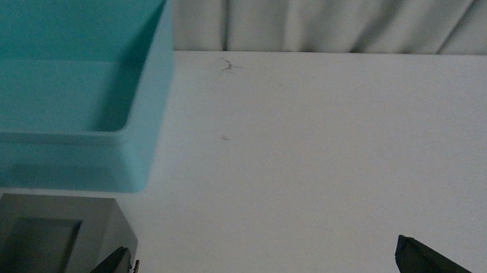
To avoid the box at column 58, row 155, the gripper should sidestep right.
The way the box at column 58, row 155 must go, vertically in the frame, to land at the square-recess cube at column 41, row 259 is down.
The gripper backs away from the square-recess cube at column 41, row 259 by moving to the right.
